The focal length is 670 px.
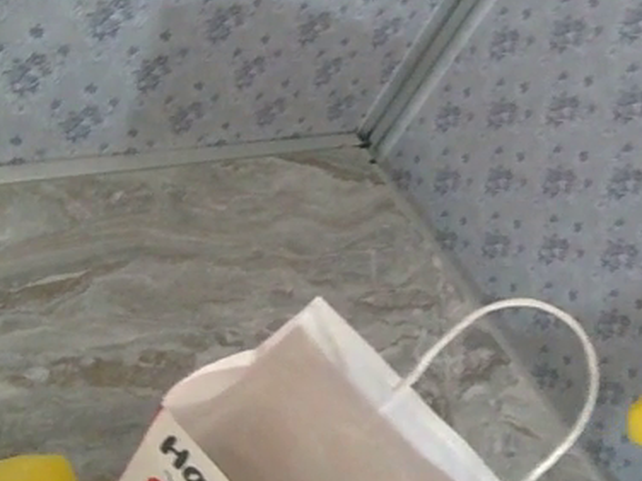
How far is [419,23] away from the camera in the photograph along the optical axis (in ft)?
2.79

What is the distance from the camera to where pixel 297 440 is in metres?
0.44

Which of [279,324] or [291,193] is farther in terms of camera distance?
[291,193]

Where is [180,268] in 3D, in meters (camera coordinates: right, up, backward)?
(-0.137, -0.028, -0.681)

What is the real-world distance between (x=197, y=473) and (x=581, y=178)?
0.62m

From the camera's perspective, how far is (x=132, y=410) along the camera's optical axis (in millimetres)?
572

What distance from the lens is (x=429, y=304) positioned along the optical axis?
801 millimetres

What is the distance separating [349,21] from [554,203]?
331mm

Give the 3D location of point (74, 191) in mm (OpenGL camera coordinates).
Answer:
(-238, 48, -684)

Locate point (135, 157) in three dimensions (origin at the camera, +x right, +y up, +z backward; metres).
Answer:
(-0.201, 0.091, -0.762)

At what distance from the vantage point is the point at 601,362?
0.79 meters

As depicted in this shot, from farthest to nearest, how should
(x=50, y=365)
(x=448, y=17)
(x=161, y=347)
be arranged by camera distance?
1. (x=448, y=17)
2. (x=161, y=347)
3. (x=50, y=365)

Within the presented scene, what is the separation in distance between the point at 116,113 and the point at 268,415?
1.332 ft

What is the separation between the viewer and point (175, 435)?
30.1 centimetres

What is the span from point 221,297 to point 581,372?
459 millimetres

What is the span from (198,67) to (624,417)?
2.094ft

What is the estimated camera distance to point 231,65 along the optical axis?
0.74 m

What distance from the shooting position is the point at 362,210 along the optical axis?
855mm

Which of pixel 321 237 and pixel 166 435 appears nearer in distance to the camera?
pixel 166 435

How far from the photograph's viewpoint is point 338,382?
0.39m

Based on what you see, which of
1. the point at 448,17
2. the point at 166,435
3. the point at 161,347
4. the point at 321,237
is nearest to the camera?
the point at 166,435

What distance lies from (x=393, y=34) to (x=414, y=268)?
296 millimetres
